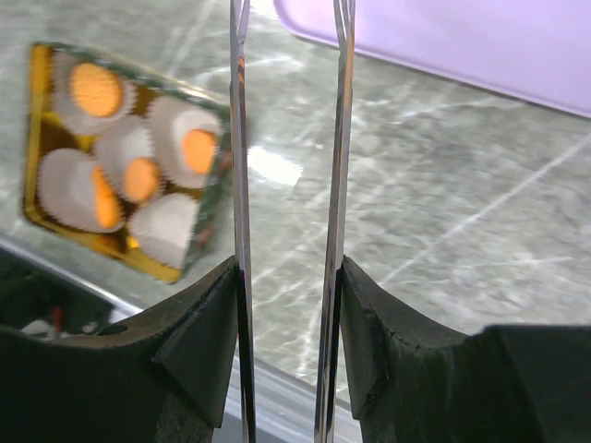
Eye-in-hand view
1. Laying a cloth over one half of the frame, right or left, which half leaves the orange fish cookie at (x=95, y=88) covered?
left
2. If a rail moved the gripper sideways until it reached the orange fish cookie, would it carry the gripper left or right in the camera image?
left
